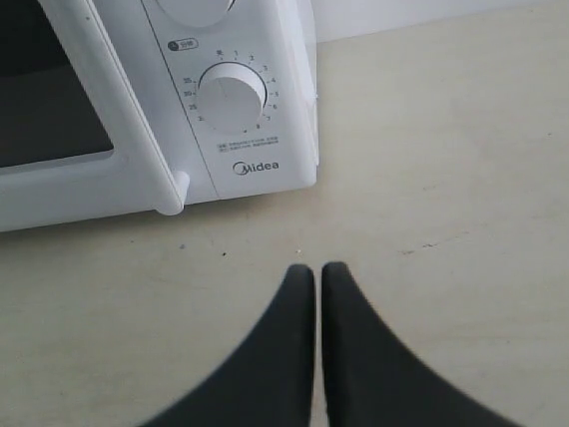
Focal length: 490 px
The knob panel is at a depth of 32.4 centimetres.
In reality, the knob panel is 4.6 centimetres wide.
